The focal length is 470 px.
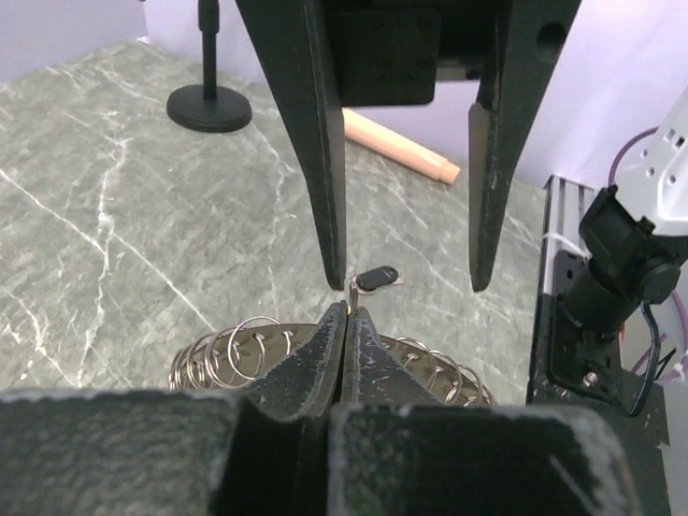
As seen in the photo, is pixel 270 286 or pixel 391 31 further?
pixel 270 286

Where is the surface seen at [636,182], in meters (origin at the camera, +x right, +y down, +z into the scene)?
(0.239, -0.062, 0.364)

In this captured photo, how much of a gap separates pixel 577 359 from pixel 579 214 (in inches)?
11.05

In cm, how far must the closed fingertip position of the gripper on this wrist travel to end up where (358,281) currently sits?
31.2

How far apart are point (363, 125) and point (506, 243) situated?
252mm

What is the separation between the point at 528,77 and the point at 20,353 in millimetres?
388

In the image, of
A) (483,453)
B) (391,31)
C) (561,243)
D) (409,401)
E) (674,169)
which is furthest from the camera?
(561,243)

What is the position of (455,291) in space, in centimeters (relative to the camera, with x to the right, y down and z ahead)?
(11.6, 3.5, 47.8)

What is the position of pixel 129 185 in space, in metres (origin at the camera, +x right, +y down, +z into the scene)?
(-0.229, -0.078, 0.508)

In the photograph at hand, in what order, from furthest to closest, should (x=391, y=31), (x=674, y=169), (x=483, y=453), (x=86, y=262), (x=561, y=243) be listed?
(x=561, y=243), (x=86, y=262), (x=674, y=169), (x=391, y=31), (x=483, y=453)

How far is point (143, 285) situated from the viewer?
41.8 centimetres

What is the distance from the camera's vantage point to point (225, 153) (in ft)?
1.918

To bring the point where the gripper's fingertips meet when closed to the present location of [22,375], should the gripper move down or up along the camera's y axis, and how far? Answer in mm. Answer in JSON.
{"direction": "down", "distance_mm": 66}

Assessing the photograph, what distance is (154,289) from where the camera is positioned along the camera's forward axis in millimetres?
416

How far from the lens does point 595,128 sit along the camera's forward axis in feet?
2.066

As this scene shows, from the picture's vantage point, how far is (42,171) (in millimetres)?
501

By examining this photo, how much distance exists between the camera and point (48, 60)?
66.0cm

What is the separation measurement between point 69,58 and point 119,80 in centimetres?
9.0

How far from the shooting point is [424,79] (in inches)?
6.88

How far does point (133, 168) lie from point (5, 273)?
17.9 centimetres

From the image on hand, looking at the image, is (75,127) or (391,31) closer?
(391,31)

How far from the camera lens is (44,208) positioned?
46.4cm

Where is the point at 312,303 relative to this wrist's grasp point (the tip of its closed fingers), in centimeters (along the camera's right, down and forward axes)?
(-3.1, 2.4, 28.6)

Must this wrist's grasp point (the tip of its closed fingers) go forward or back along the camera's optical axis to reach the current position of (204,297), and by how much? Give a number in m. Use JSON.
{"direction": "forward", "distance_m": 0.269}

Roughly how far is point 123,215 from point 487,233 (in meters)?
0.423

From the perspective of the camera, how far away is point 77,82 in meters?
0.642

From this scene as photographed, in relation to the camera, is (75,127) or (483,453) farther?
(75,127)
